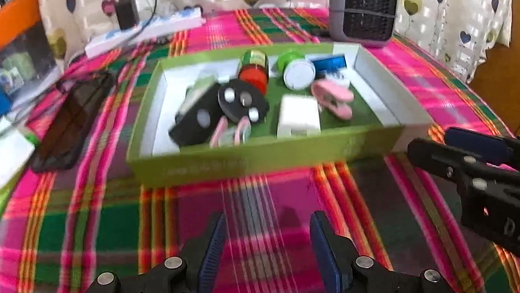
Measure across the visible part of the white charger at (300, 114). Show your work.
Physical size ≈ 3.2 cm
Edge pixels: (279, 116), (319, 113)
Size in the image = √((319 - 279)² + (116 - 113)²) = 40 px
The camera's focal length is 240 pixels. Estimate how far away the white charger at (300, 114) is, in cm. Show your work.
Depth = focal length × physical size / size in the image = 240 × 3.2 / 40 = 19.2 cm
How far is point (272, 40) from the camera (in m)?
0.34
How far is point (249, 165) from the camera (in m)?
0.16
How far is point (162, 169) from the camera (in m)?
0.15
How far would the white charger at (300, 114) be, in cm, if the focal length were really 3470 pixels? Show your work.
Depth = focal length × physical size / size in the image = 3470 × 3.2 / 40 = 277.6 cm
